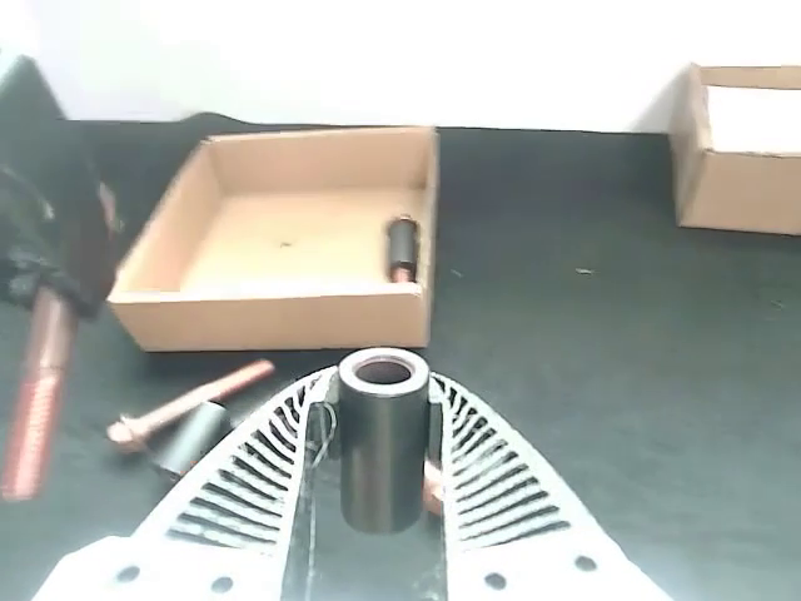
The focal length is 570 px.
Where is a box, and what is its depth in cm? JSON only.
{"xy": [277, 319], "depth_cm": 28.0}
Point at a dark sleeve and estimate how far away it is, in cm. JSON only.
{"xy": [382, 441], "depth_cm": 11.7}
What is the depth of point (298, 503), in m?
0.091
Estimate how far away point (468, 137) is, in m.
0.440
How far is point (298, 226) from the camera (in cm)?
37.4
